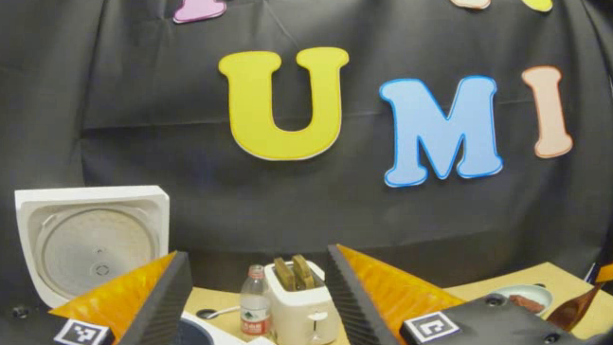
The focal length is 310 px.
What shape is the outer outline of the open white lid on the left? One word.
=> Square
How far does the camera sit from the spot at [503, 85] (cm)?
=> Approximately 73.4 cm
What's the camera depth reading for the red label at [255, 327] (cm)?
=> Approximately 53.5 cm
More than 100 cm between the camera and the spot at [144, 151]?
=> No
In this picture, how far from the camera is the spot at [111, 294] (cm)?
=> Approximately 9.7 cm
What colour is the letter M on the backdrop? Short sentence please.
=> The letter M is light blue.
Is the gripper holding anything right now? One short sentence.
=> No, the gripper doesn't appear to be holding anything.
